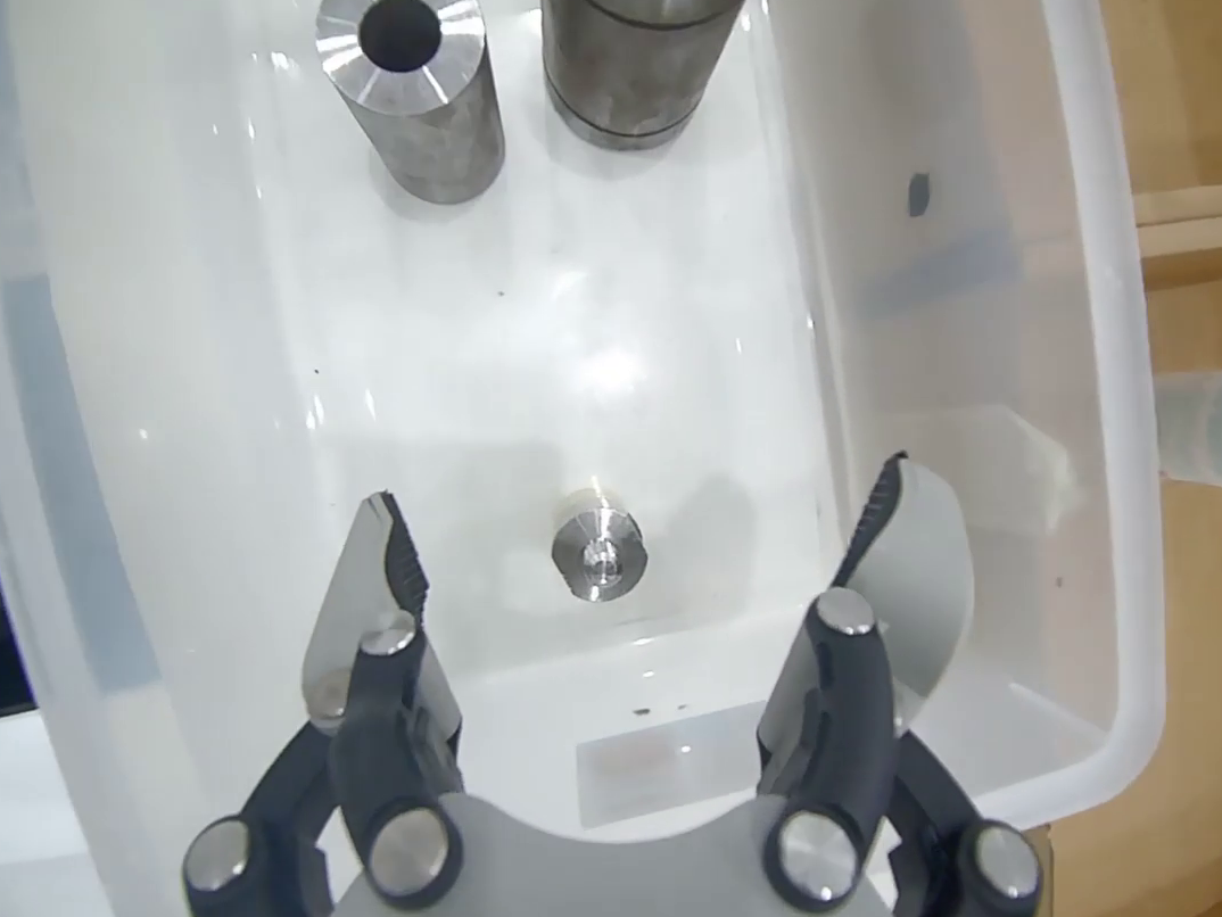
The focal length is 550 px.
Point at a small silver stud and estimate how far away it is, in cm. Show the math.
Location: (600, 563)
Opposite edges: (567, 497), (625, 592)
Span in pixels = √((625 − 567)² + (592 − 497)²) = 111 px
Physical span ≈ 3.7 cm
Distance = focal length × physical span / span in pixels = 550 × 3.7 / 111 = 18.3 cm
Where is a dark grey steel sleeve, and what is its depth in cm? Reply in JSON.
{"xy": [657, 15], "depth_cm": 11.0}
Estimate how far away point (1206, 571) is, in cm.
21.3
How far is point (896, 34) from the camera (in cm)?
12.3
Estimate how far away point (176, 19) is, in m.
0.146
